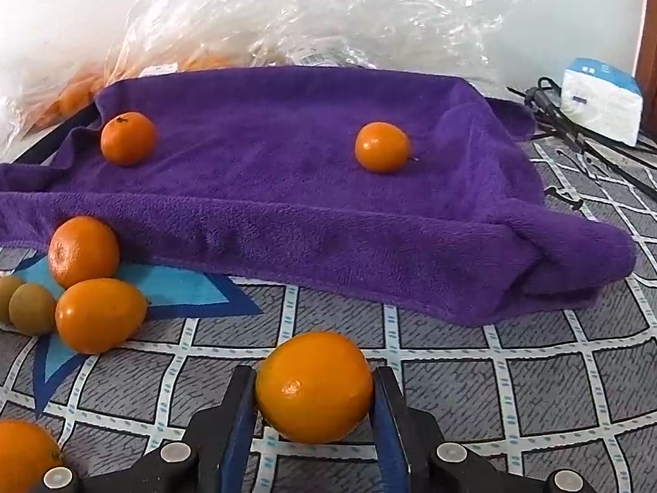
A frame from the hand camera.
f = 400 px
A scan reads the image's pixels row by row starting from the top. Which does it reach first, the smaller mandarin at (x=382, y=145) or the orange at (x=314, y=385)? The smaller mandarin
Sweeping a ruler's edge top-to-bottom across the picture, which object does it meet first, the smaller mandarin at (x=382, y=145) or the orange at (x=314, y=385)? The smaller mandarin
